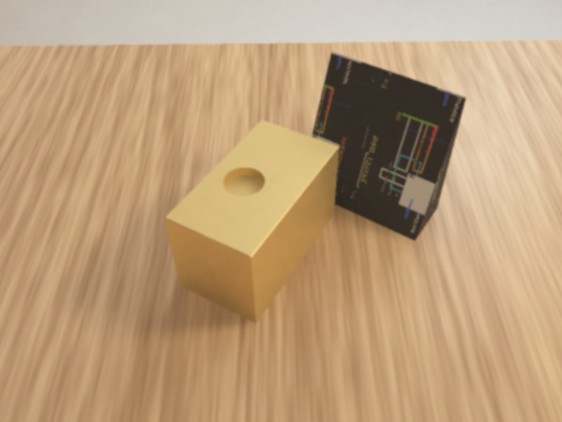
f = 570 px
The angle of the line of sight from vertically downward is 44 deg.
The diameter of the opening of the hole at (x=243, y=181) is 2 centimetres.
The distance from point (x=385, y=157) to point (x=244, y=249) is 10 centimetres.
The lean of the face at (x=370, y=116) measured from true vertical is 21 deg.
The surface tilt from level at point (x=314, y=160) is 0 deg.
